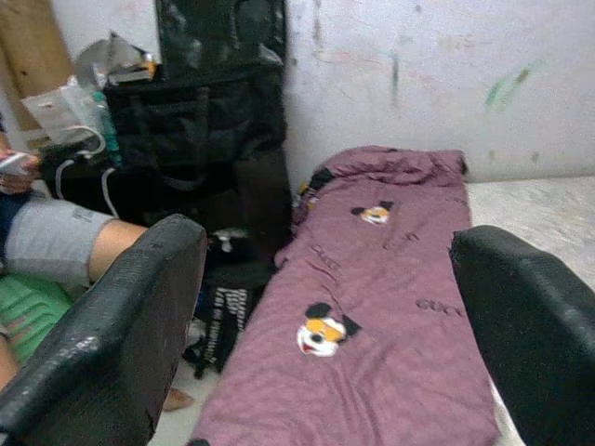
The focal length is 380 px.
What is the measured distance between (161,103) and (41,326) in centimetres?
58.3

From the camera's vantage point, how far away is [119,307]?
6.1 centimetres

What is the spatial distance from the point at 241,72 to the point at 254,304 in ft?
2.00

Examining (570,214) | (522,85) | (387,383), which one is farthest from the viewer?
(522,85)

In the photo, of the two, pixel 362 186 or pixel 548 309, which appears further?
pixel 362 186

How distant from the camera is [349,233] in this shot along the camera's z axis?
947 millimetres

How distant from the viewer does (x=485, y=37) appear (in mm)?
1021

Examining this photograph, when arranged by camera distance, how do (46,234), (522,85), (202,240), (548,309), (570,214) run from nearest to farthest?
(548,309) < (202,240) < (46,234) < (570,214) < (522,85)

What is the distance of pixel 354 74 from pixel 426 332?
82.7 cm

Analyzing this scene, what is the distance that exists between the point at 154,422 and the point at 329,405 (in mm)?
508

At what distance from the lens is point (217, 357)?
1.10 meters

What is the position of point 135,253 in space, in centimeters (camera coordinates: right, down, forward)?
(-3.2, 0.7, 7.5)

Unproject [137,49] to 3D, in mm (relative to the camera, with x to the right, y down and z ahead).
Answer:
(-564, -595, 1320)

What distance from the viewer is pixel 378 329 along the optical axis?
633 mm

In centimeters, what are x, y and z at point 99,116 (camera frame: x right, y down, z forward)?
(-64.1, -33.1, 121.3)

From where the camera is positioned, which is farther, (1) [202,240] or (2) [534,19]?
(2) [534,19]

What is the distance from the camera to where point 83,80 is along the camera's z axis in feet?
3.94

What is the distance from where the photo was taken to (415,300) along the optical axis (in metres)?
0.68

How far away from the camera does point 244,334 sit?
71.6cm

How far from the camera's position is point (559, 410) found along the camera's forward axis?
63mm

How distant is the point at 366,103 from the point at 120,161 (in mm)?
766

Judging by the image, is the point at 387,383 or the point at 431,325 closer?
the point at 387,383

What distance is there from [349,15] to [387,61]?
0.17 m
